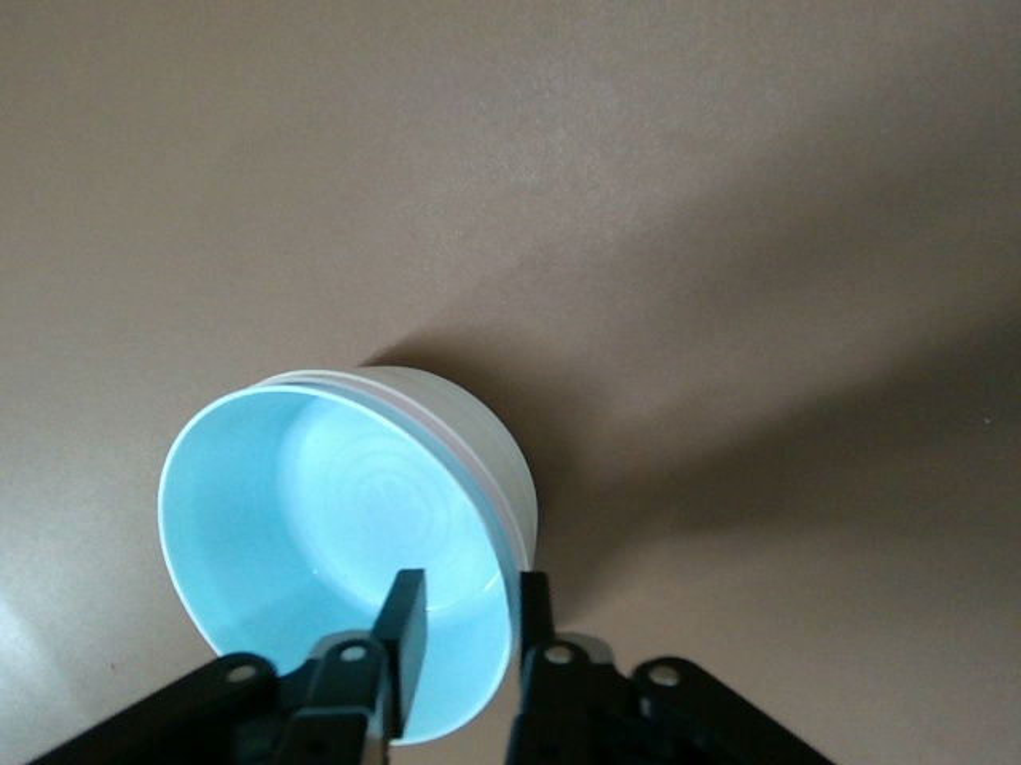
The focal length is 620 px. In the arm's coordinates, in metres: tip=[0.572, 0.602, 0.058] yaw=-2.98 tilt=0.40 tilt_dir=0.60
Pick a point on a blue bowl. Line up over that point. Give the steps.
Blue bowl: pixel (319, 525)
Where the gripper would land: (541, 510)
Error right in the image ≈ -0.078 m
Error up in the image ≈ -0.008 m
Image right, in the arm's axes = (cos(yaw), sin(yaw)) = (cos(-2.98), sin(-2.98)) = (-0.987, -0.161)
Image up, in the arm's axes = (-sin(yaw), cos(yaw)) = (0.161, -0.987)
Move = error right × image right + error up × image up = -0.078 × (-0.987, -0.161) + (-0.008) × (0.161, -0.987) = (0.076, 0.020) m
Target = tip + move = (0.572, 0.602) + (0.076, 0.020) = (0.648, 0.622) m
Distance to move = √(0.076² + 0.020²) = 0.079 m
Already lined up (within 0.02 m)? 0.079 ≥ 0.02, so no
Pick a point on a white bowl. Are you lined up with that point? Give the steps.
White bowl: pixel (468, 419)
Where the gripper would land: (541, 510)
Error right in the image ≈ -0.014 m
Error up in the image ≈ 0.042 m
Image right, in the arm's axes = (cos(yaw), sin(yaw)) = (cos(-2.98), sin(-2.98)) = (-0.987, -0.161)
Image up, in the arm's axes = (-sin(yaw), cos(yaw)) = (0.161, -0.987)
Move = error right × image right + error up × image up = -0.014 × (-0.987, -0.161) + 0.042 × (0.161, -0.987) = (0.021, -0.039) m
Target = tip + move = (0.572, 0.602) + (0.021, -0.039) = (0.593, 0.563) m
Distance to move = √(0.021² + (-0.039)²) = 0.044 m
Lined up (within 0.02 m)? 0.044 ≥ 0.02, so no
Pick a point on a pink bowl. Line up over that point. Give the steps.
Pink bowl: pixel (500, 496)
Where the gripper would land: (541, 510)
Error right in the image ≈ 0.004 m
Error up in the image ≈ 0.029 m
Image right, in the arm's axes = (cos(yaw), sin(yaw)) = (cos(-2.98), sin(-2.98)) = (-0.987, -0.161)
Image up, in the arm's axes = (-sin(yaw), cos(yaw)) = (0.161, -0.987)
Move = error right × image right + error up × image up = 0.004 × (-0.987, -0.161) + 0.029 × (0.161, -0.987) = (0.001, -0.029) m
Target = tip + move = (0.572, 0.602) + (0.001, -0.029) = (0.573, 0.573) m
Distance to move = √(0.001² + (-0.029)²) = 0.029 m
Already lined up (within 0.02 m)? 0.029 ≥ 0.02, so no
